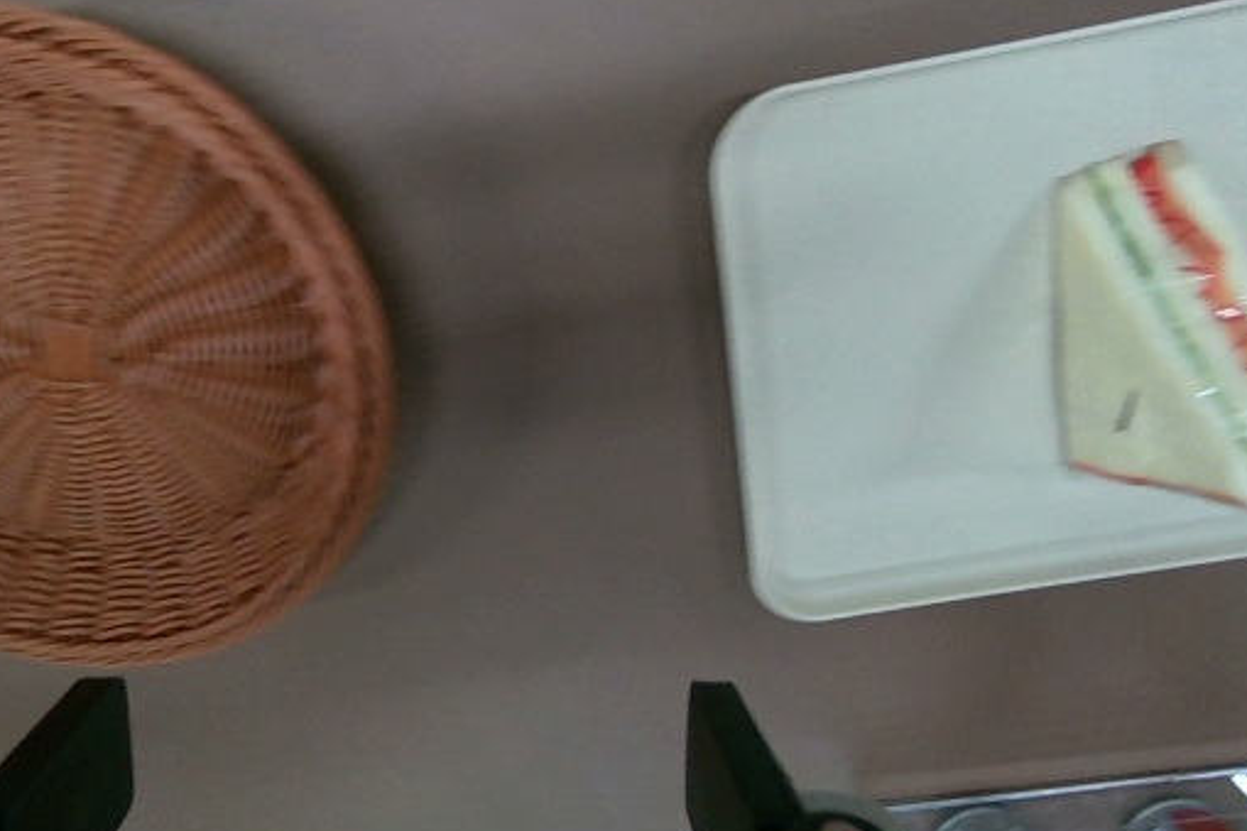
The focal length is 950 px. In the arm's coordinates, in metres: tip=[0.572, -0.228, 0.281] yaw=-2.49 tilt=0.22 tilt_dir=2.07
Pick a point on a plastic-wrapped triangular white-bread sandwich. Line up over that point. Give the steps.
Plastic-wrapped triangular white-bread sandwich: at (1157, 285)
Going straight down, the gripper lands at: (475, 276)
Error right in the image ≈ 0.268 m
Error up in the image ≈ 0.007 m
Image right, in the arm's axes = (cos(yaw), sin(yaw)) = (cos(-2.49), sin(-2.49)) = (-0.795, -0.606)
Image up, in the arm's axes = (-sin(yaw), cos(yaw)) = (0.606, -0.795)
Move = error right × image right + error up × image up = 0.268 × (-0.795, -0.606) + 0.007 × (0.606, -0.795) = (-0.209, -0.168) m
Target = tip + move = (0.572, -0.228) + (-0.209, -0.168) = (0.363, -0.396) m
Distance to move = √((-0.209)² + (-0.168)²) = 0.268 m
Lined up before the move (within 0.02 m)? 0.268 ≥ 0.02, so no
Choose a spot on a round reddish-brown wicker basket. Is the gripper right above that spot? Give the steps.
Round reddish-brown wicker basket: at (42, 334)
Going straight down, the gripper lands at: (475, 276)
Error right in the image ≈ -0.195 m
Error up in the image ≈ -0.023 m
Image right, in the arm's axes = (cos(yaw), sin(yaw)) = (cos(-2.49), sin(-2.49)) = (-0.795, -0.606)
Image up, in the arm's axes = (-sin(yaw), cos(yaw)) = (0.606, -0.795)
Move = error right × image right + error up × image up = -0.195 × (-0.795, -0.606) + (-0.023) × (0.606, -0.795) = (0.141, 0.136) m
Target = tip + move = (0.572, -0.228) + (0.141, 0.136) = (0.713, -0.092) m
Distance to move = √(0.141² + 0.136²) = 0.196 m
Lined up (within 0.02 m)? 0.196 ≥ 0.02, so no
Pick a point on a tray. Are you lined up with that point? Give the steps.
Tray: at (880, 194)
Going straight down, the gripper lands at: (475, 276)
Error right in the image ≈ 0.173 m
Error up in the image ≈ 0.035 m
Image right, in the arm's axes = (cos(yaw), sin(yaw)) = (cos(-2.49), sin(-2.49)) = (-0.795, -0.606)
Image up, in the arm's axes = (-sin(yaw), cos(yaw)) = (0.606, -0.795)
Move = error right × image right + error up × image up = 0.173 × (-0.795, -0.606) + 0.035 × (0.606, -0.795) = (-0.116, -0.133) m
Target = tip + move = (0.572, -0.228) + (-0.116, -0.133) = (0.456, -0.361) m
Distance to move = √((-0.116)² + (-0.133)²) = 0.176 m
Lined up (within 0.02 m)? 0.176 ≥ 0.02, so no
